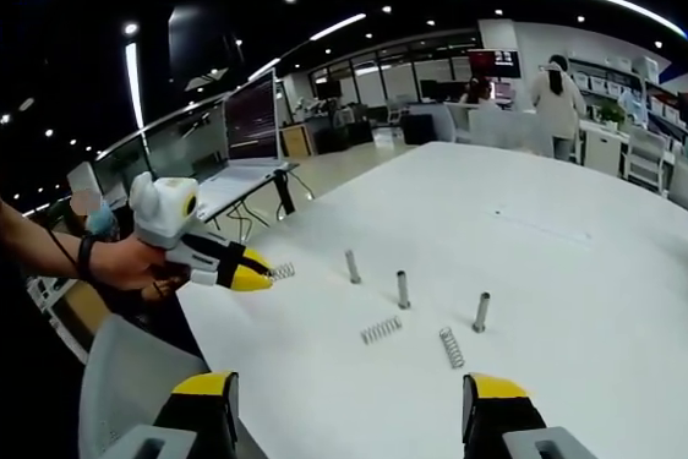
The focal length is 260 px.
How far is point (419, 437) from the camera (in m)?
0.203
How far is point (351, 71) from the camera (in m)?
4.831
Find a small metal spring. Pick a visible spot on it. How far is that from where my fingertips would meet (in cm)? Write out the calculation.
Where the fingertips would meet: at (353, 383), depth ≈ 12.5 cm
Small metal spring: at (391, 326), depth ≈ 32.6 cm
Forward = object depth - fingertip depth = 32.6 - 12.5 = 20.1 cm
Right of the fingertips ≈ 5.5 cm
Down from the fingertips ≈ 1.7 cm
Distance = √(forward² + right² + down²) = √(20.1² + 5.5² + 1.7²) = 20.9 cm
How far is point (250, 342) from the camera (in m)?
0.353
